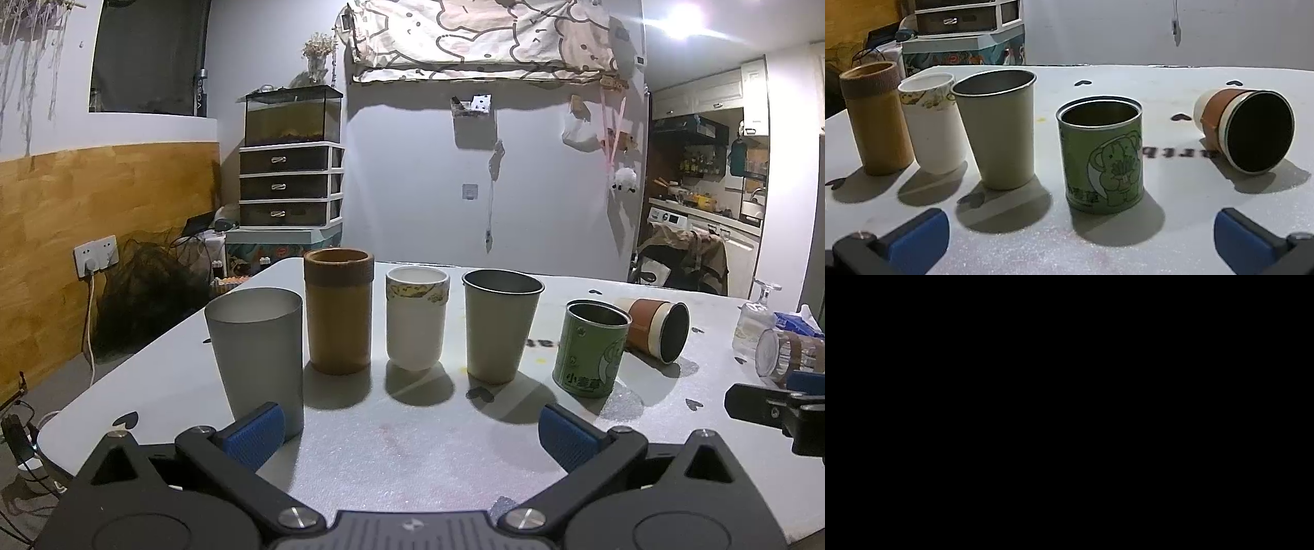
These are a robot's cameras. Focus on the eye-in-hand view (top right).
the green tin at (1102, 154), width 0.067 metres
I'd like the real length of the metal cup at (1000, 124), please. 0.121 metres
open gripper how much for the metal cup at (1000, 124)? 0.065 metres
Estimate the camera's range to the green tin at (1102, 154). 0.327 metres
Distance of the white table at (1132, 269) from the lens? 0.278 metres
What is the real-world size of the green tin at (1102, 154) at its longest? 0.107 metres
